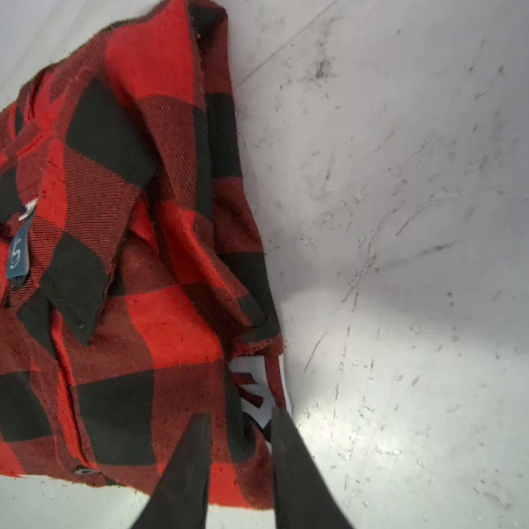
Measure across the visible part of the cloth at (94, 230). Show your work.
Physical span: about 19.0 cm
Edge pixels: (82, 46), (112, 483)
Apparent span = sqrt((112 - 82)^2 + (483 - 46)^2) = 438 px
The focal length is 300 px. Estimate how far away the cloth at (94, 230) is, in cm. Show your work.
Depth = focal length * physical span / apparent span = 300 * 19.0 / 438 = 13.0 cm
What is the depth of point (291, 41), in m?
0.138
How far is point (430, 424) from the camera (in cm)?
12.7
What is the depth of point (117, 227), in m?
0.119
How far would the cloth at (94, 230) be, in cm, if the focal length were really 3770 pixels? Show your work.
Depth = focal length * physical span / apparent span = 3770 * 19.0 / 438 = 163.5 cm
